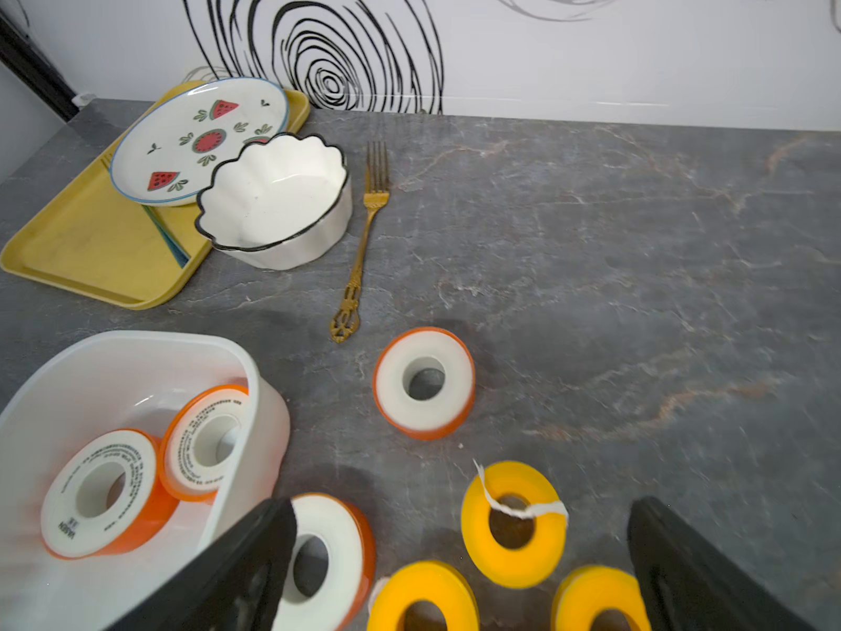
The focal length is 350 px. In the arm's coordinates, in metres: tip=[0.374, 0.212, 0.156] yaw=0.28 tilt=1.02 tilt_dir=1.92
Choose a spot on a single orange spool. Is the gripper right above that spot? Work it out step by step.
Single orange spool: at (424, 382)
Where the gripper would land: (487, 533)
Error right in the image ~ -0.046 m
Error up in the image ~ 0.093 m
Image right, in the arm's axes = (cos(yaw), sin(yaw)) = (cos(0.28), sin(0.28)) = (0.961, 0.276)
Image up, in the arm's axes = (-sin(yaw), cos(yaw)) = (-0.276, 0.961)
Move = error right * image right + error up * image up = -0.046 * (0.961, 0.276) + 0.093 * (-0.276, 0.961) = (-0.070, 0.077) m
Target = tip + move = (0.374, 0.212) + (-0.070, 0.077) = (0.304, 0.289) m
Length of the move = sqrt((-0.070)**2 + 0.077**2) = 0.104 m
Lined up (within 0.02 m)? 0.104 >= 0.02, so no
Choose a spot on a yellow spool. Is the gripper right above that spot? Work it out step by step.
Yellow spool: at (513, 524)
Where the gripper would land: (487, 533)
Error right in the image ~ 0.015 m
Error up in the image ~ 0.005 m
Image right, in the arm's axes = (cos(yaw), sin(yaw)) = (cos(0.28), sin(0.28)) = (0.961, 0.276)
Image up, in the arm's axes = (-sin(yaw), cos(yaw)) = (-0.276, 0.961)
Move = error right * image right + error up * image up = 0.015 * (0.961, 0.276) + 0.005 * (-0.276, 0.961) = (0.013, 0.009) m
Target = tip + move = (0.374, 0.212) + (0.013, 0.009) = (0.387, 0.221) m
Length of the move = sqrt(0.013**2 + 0.009**2) = 0.016 m
Lined up (within 0.02 m)? 0.016 < 0.02, so yes
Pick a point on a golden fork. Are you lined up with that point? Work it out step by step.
Golden fork: at (366, 230)
Where the gripper would land: (487, 533)
Error right in the image ~ -0.108 m
Error up in the image ~ 0.235 m
Image right, in the arm's axes = (cos(yaw), sin(yaw)) = (cos(0.28), sin(0.28)) = (0.961, 0.276)
Image up, in the arm's axes = (-sin(yaw), cos(yaw)) = (-0.276, 0.961)
Move = error right * image right + error up * image up = -0.108 * (0.961, 0.276) + 0.235 * (-0.276, 0.961) = (-0.169, 0.196) m
Target = tip + move = (0.374, 0.212) + (-0.169, 0.196) = (0.205, 0.408) m
Length of the move = sqrt((-0.169)**2 + 0.196**2) = 0.259 m
Lined up (within 0.02 m)? 0.259 >= 0.02, so no
